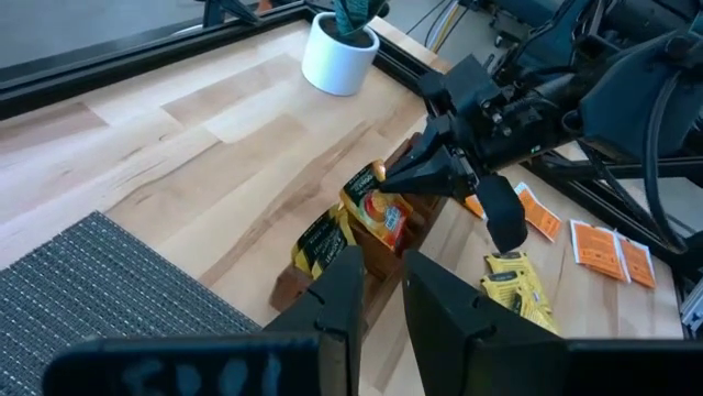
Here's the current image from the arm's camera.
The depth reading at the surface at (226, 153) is 380mm.
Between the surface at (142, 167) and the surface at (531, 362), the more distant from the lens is the surface at (142, 167).
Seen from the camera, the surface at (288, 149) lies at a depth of 416mm.
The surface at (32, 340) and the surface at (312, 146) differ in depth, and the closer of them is the surface at (32, 340).
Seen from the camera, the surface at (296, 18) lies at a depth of 602mm.
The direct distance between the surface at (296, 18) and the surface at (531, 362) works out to 660mm.
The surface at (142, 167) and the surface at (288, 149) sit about 151mm from each other.
